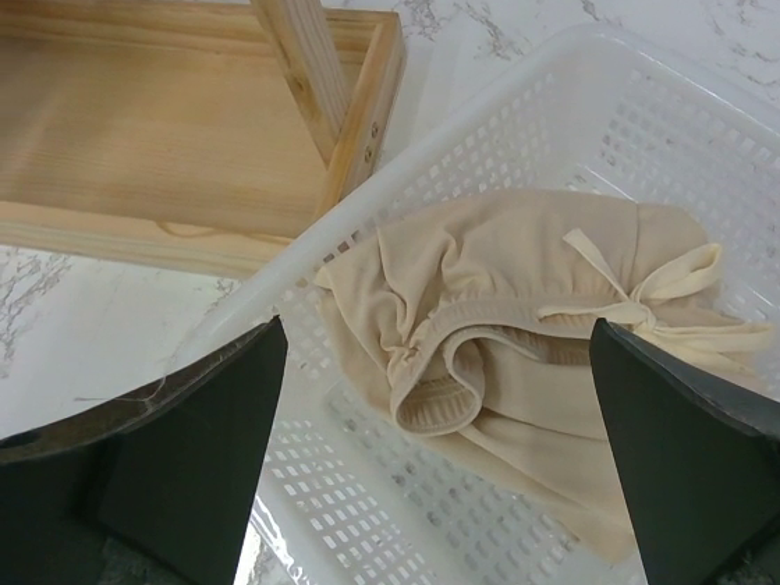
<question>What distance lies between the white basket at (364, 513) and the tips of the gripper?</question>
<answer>0.193 m</answer>
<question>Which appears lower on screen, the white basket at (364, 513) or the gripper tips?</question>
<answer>the white basket at (364, 513)</answer>
